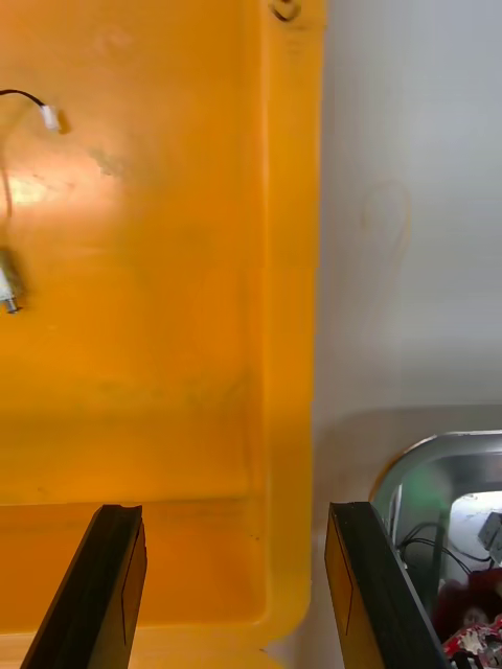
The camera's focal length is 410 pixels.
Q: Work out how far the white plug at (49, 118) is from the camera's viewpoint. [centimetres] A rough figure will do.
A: 16
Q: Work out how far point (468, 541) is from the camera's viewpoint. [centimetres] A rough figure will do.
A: 23
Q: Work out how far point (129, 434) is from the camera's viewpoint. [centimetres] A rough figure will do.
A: 21
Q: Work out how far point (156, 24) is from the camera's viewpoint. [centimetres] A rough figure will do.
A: 16
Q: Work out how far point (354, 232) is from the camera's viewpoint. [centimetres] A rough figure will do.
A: 18
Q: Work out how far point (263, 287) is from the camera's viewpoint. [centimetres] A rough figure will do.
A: 12
